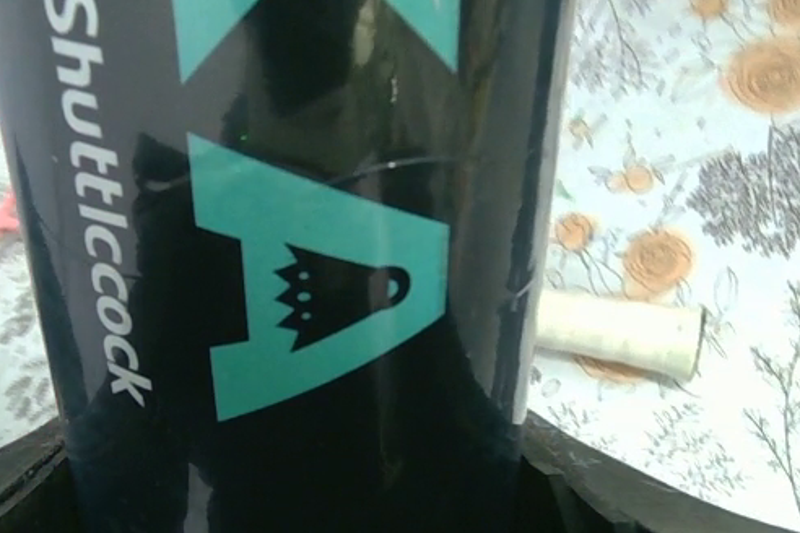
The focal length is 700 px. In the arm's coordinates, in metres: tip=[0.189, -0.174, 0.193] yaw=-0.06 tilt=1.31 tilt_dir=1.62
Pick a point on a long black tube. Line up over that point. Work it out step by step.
Long black tube: at (277, 156)
Where the gripper would land: (308, 397)
Offset right in the image ≈ 0.036 m (as if seen from straight overhead; perspective puts the point's pixel left of the landing spot)
Offset up in the image ≈ -0.009 m (as if seen from straight overhead; perspective puts the point's pixel above the landing spot)
Image right, in the arm's axes = (cos(yaw), sin(yaw)) = (cos(-0.06), sin(-0.06)) = (0.998, -0.060)
Image up, in the arm's axes = (-sin(yaw), cos(yaw)) = (0.060, 0.998)
Move = offset right × image right + offset up × image up = 0.036 × (0.998, -0.060) + (-0.009) × (0.060, 0.998) = (0.035, -0.011) m
Goal = tip + move = (0.189, -0.174) + (0.035, -0.011) = (0.224, -0.185) m
Length of the move = √(0.035² + (-0.011)²) = 0.037 m
Lined up before the move (within 0.02 m)? 0.037 ≥ 0.02, so no
